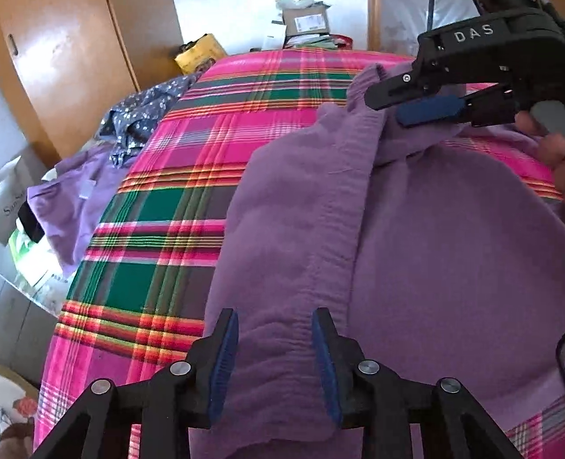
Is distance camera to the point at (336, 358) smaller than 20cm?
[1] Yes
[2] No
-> 1
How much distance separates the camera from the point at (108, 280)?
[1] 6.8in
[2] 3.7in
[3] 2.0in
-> 1
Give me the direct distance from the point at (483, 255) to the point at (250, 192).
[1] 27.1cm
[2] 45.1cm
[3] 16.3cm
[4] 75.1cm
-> 3
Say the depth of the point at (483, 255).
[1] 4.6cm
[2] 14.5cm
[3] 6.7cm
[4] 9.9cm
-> 2
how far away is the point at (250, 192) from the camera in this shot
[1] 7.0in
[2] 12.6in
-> 1
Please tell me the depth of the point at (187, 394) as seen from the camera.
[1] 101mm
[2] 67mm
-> 2
